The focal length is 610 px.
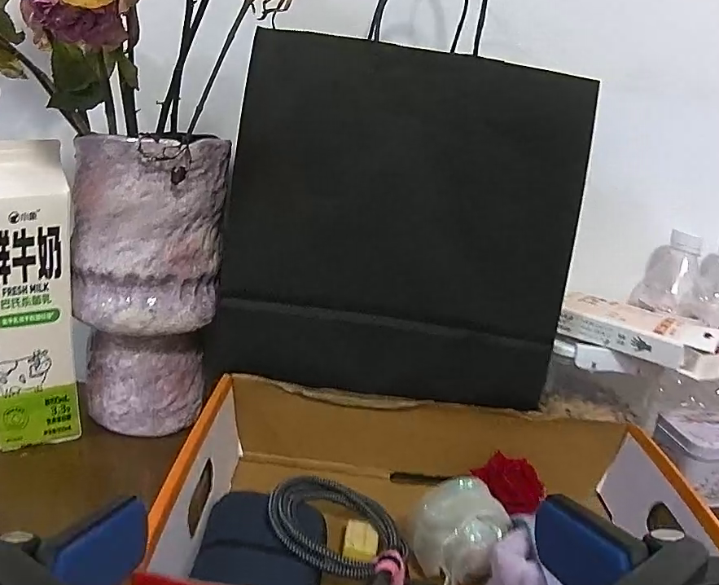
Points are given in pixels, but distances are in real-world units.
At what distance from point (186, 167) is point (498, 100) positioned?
0.734 ft

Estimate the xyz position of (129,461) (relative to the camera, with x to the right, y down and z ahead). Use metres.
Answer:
(-0.176, 0.127, 0.429)

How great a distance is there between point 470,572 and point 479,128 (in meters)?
0.291

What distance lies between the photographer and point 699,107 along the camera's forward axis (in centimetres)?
51.4

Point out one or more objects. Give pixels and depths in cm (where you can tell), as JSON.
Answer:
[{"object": "clear plastic ball", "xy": [456, 524]}, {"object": "navy pouch", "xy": [240, 544], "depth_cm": 31.2}, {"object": "orange-and-red cardboard box", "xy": [190, 459], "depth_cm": 32.4}, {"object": "milk carton", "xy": [24, 296], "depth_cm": 39.2}, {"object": "coiled grey cable", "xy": [320, 516]}, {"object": "black paper bag", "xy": [410, 214], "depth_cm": 42.9}]

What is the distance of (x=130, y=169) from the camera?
402 mm

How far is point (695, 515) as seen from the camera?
33.4 centimetres

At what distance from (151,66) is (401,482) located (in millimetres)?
422

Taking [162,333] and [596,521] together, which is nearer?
[596,521]

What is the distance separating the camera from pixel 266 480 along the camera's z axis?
0.433 meters

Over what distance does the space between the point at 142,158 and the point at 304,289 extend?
151 millimetres

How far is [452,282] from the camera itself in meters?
0.438

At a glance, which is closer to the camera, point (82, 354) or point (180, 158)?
point (180, 158)

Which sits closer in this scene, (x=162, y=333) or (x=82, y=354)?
(x=162, y=333)

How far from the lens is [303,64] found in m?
0.409

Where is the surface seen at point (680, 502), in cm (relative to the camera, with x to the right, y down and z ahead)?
(22.2, 13.8, 35.7)

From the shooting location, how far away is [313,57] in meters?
0.408

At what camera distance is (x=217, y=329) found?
0.447 metres
